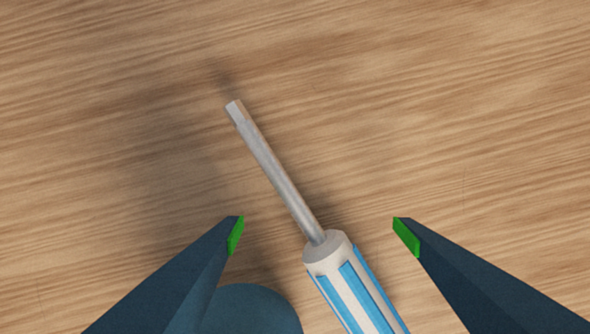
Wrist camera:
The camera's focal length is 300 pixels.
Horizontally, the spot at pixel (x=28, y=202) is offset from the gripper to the left.
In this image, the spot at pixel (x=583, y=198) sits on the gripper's right.
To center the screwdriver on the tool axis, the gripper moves 0.1 inches to the right and 0.4 inches down.
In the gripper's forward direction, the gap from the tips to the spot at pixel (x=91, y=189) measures 0.4 inches.
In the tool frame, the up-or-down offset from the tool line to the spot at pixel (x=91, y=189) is 0.5 inches up.
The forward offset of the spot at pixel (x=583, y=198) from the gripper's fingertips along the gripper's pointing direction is 0.8 inches.
